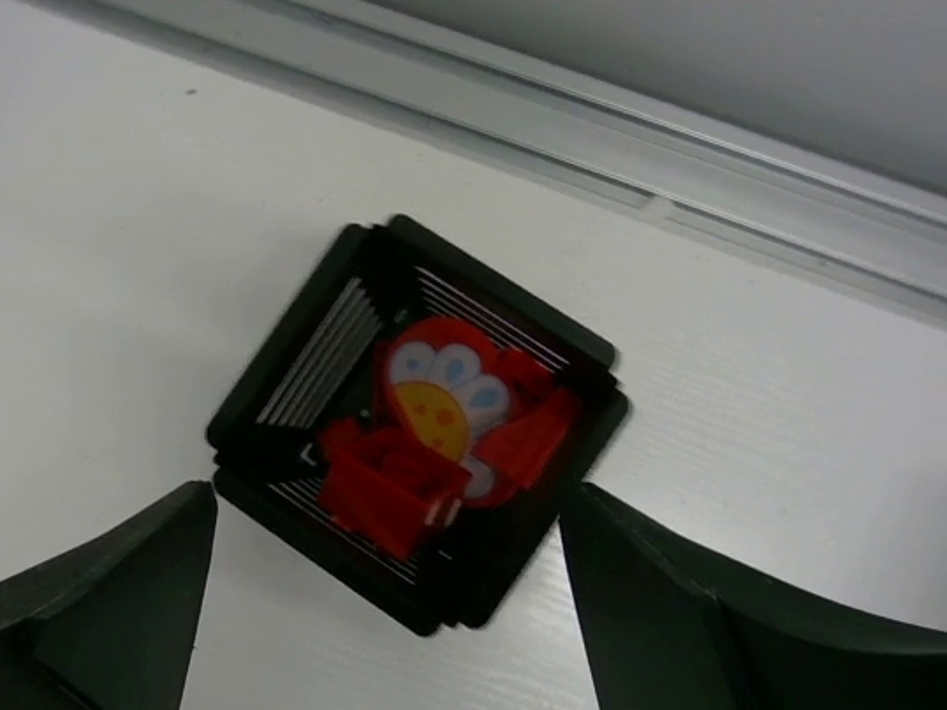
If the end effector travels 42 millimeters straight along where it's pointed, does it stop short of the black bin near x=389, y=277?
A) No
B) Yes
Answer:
B)
